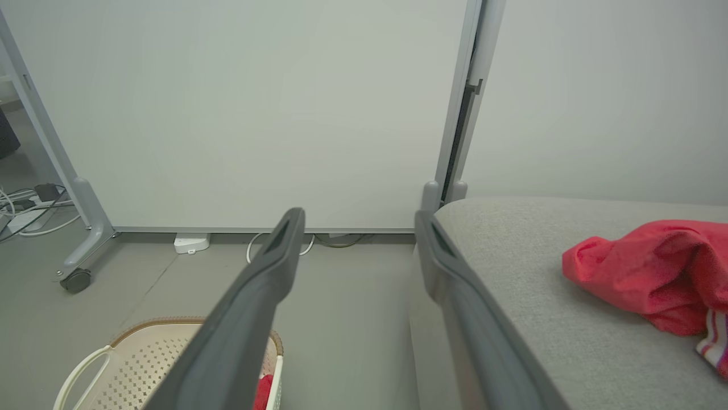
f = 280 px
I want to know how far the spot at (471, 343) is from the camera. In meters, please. About 0.061 m.
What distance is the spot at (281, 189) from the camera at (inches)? About 29.2 in.
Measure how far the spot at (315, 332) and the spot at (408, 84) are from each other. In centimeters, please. About 59.1 cm.
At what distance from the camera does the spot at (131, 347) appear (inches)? About 17.8 in.
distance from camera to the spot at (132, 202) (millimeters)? About 753 mm.
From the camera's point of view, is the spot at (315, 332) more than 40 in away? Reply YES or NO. NO.
